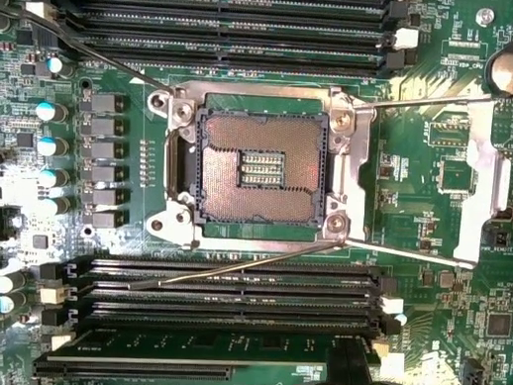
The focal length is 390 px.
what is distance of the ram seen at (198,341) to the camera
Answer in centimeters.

About 17.3 centimeters.

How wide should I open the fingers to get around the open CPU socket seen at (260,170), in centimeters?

About 8.6 centimeters.

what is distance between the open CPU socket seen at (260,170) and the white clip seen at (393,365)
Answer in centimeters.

About 11.7 centimeters.

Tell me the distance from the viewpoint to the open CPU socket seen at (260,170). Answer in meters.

About 0.180 meters.

